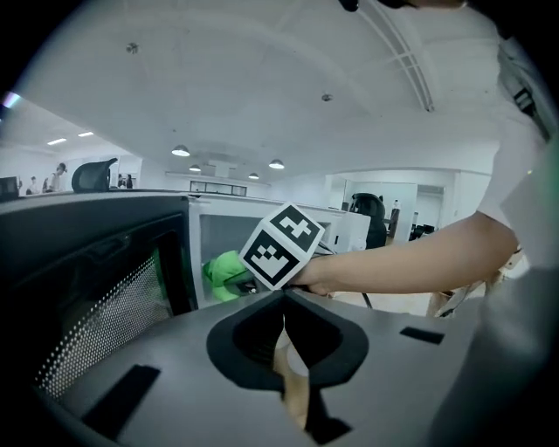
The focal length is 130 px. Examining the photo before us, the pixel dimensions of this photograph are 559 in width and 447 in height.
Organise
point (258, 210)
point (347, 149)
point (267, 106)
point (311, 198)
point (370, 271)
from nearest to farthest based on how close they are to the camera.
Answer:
1. point (370, 271)
2. point (258, 210)
3. point (267, 106)
4. point (347, 149)
5. point (311, 198)

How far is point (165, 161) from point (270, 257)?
658.0 cm

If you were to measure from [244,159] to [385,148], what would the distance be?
195.54 inches

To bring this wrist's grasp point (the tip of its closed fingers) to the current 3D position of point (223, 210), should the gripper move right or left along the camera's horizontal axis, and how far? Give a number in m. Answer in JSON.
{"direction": "left", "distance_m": 0.102}

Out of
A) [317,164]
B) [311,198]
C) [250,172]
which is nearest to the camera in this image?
[317,164]

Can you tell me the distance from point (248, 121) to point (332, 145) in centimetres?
245.7

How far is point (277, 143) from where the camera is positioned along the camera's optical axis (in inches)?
160.96

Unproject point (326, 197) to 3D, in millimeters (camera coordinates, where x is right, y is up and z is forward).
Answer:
(1492, 914, 4258)

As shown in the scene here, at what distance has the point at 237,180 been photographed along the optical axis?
6.36m

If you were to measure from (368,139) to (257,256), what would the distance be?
12.361 ft

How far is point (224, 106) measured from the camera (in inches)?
96.78

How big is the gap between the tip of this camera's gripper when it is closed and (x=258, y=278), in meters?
0.06

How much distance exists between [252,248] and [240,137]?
4.82m

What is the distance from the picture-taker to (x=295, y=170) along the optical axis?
185.42 inches

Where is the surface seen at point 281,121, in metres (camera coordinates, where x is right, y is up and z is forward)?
(-0.001, 2.856, 3.109)

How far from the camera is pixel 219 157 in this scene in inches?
193.82

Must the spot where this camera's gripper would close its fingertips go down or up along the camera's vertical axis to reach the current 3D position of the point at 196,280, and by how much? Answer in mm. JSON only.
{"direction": "down", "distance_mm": 46}

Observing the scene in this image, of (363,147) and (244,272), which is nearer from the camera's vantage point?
(244,272)

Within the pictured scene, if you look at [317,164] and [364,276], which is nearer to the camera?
[364,276]

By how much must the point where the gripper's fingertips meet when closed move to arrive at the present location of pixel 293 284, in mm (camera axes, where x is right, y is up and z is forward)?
(9, -30, 66)

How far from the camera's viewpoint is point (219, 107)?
245.4cm

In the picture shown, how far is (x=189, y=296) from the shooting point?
0.16 m

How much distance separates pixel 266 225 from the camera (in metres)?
0.13

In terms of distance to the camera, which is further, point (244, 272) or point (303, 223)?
point (244, 272)

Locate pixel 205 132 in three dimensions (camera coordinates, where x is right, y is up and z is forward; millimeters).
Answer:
(-2340, 2862, 3250)

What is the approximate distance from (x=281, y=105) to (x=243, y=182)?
4479mm

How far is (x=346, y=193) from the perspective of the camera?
473.6 centimetres
